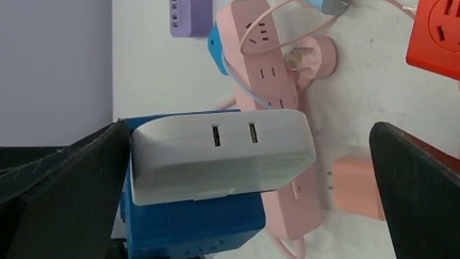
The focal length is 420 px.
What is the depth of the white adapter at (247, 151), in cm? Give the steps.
Actual span ≈ 6.4 cm
Endpoints: (130, 163), (313, 145)
Span in the image = √((313 - 130)² + (163 - 145)²) = 184 px
Distance = focal length · actual span / span in the image = 420 · 6.4 / 184 = 14.6 cm
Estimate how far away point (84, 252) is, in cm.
11.1
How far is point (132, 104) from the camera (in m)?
0.695
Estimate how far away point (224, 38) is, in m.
0.354
